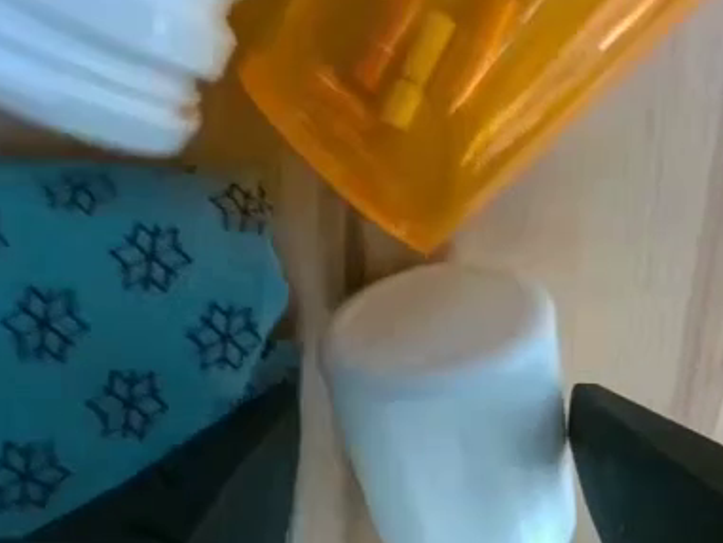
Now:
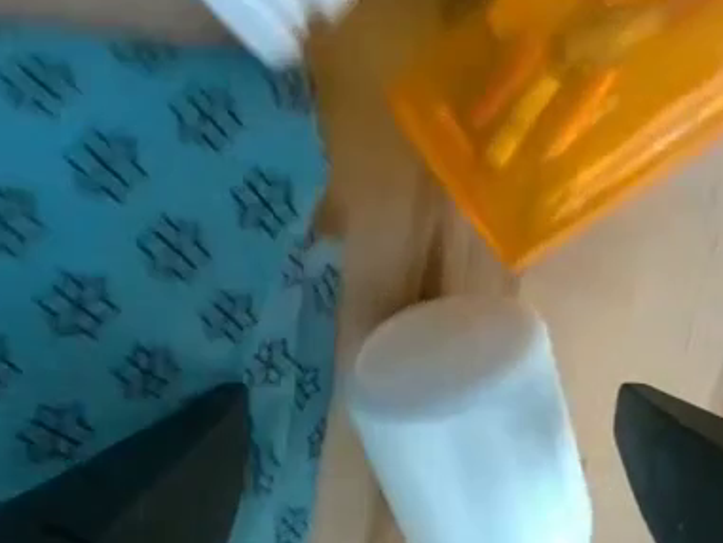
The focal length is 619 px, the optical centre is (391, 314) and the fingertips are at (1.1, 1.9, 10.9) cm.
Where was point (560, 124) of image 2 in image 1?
[463, 66]
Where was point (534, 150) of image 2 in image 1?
[438, 104]
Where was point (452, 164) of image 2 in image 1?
[341, 154]
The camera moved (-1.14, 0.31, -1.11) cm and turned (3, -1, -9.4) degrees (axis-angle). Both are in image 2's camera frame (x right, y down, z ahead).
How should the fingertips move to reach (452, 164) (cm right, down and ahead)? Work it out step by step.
In image 1: (341, 154)
Lens distortion: small
With the camera's turn undone = (341, 154) rotated by (-3, 1, 9.4) degrees = (376, 183)
Parallax in x = 376 − 452 = -76 px
Pixels from centre = 376 − 391 = -15 px
Depth = (focal length × move right − pixels from centre × move ahead) ÷ parallax = (619 × (-1.14) − (-15) × (-1.11)) ÷ (-76) = (-705.66 − 16.65) ÷ (-76) = -722.31 ÷ (-76) = 9.5 cm
Right of the camera = (x − centre x) × depth ÷ focal length = (452 − 391) × 9.5 ÷ 619 = 0.9 cm
Down from the camera = (y − centre y) × depth ÷ focal length = (164 − 314) × 9.5 ÷ 619 = -2.3 cm
From the fingertips = (right, down, depth) − fingertips = (0.9, -2.3, 9.5) − (1.1, 1.9, 10.9) = (-0.2, -4.2, -1.4) cm
Between the fingers? no
